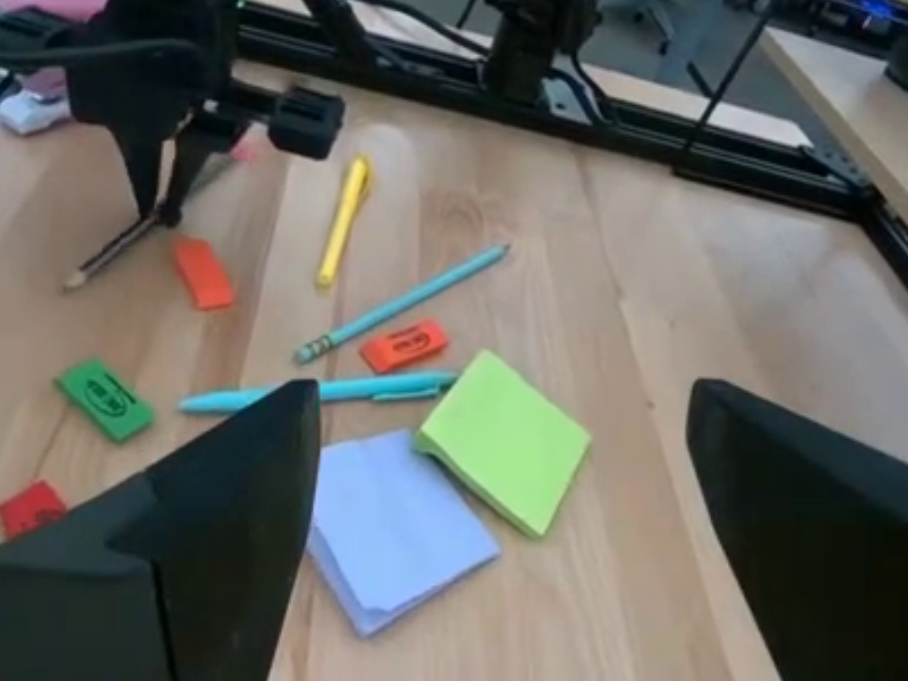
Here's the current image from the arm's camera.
How far is it, along the gripper's heading, from the fingertips to the teal pen at (400, 387)? Answer in centimetres. No need to be exact. Answer: 24 cm
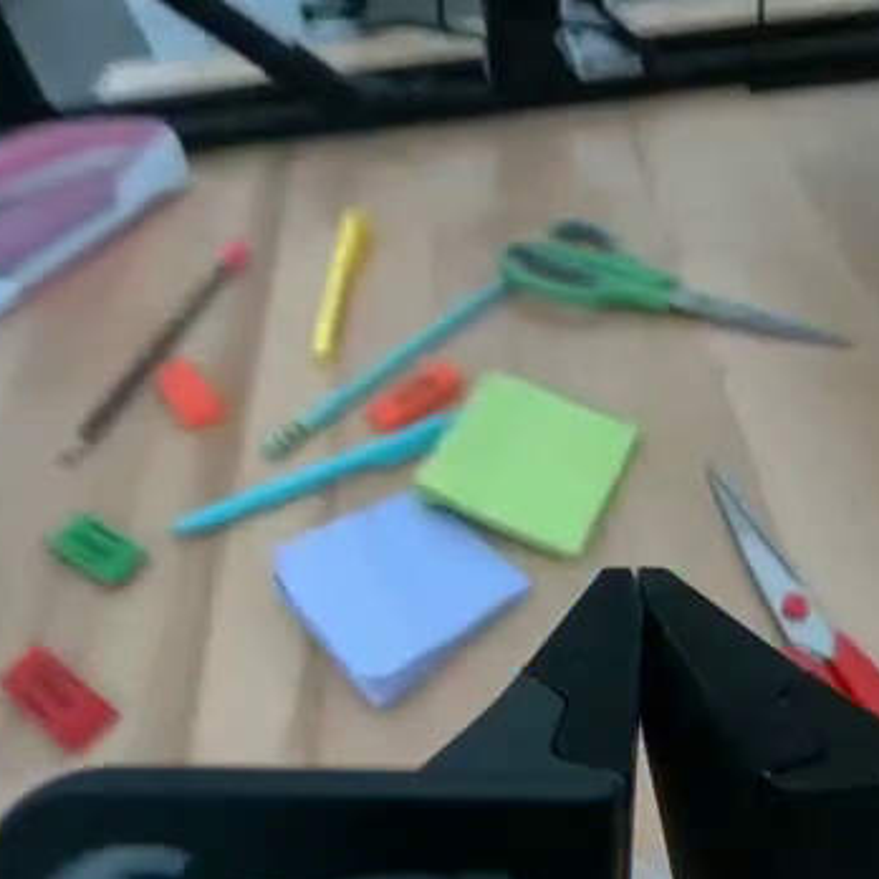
How far is it, along the gripper's heading, from the fingertips to the red scissors at (819, 647)? Answer in centimetres. No need to be exact. Answer: 16 cm
